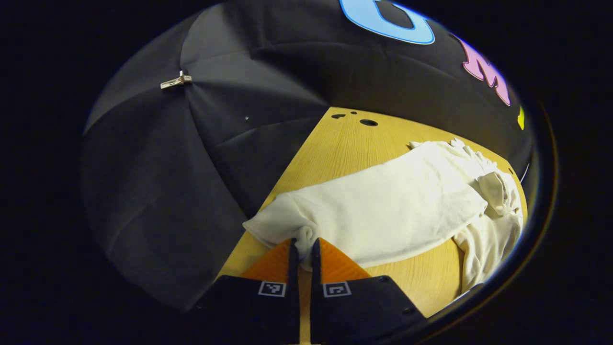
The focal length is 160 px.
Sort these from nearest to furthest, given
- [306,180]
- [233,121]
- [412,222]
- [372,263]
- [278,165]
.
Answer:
[372,263] < [412,222] < [306,180] < [233,121] < [278,165]

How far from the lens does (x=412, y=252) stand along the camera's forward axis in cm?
13.1

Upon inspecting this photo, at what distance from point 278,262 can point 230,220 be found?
434 millimetres

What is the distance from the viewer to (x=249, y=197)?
0.52m

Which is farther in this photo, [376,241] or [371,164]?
[371,164]

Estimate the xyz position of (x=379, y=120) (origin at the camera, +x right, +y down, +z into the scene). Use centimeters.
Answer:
(23.0, -19.9, 40.9)

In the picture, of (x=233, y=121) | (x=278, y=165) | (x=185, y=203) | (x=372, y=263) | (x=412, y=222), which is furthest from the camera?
(x=278, y=165)

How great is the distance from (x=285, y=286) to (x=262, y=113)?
1.557 ft

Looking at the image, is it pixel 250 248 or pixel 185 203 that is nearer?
pixel 250 248

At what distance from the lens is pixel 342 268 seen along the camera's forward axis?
87mm

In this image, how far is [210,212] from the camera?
0.39 metres

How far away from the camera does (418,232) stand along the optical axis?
147 mm

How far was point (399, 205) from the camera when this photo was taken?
180mm

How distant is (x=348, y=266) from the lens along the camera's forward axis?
0.09 meters

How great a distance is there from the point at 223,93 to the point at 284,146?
28.1 centimetres

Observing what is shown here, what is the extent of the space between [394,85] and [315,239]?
0.49m

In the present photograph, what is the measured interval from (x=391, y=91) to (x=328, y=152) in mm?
328

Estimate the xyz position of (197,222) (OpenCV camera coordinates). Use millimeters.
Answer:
(-314, 150, 344)

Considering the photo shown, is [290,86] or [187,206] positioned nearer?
[187,206]

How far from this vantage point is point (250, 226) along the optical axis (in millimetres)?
162

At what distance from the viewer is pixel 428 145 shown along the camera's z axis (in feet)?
0.89

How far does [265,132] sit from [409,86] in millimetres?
487

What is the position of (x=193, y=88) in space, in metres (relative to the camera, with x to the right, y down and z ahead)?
(-0.310, -0.276, 0.265)
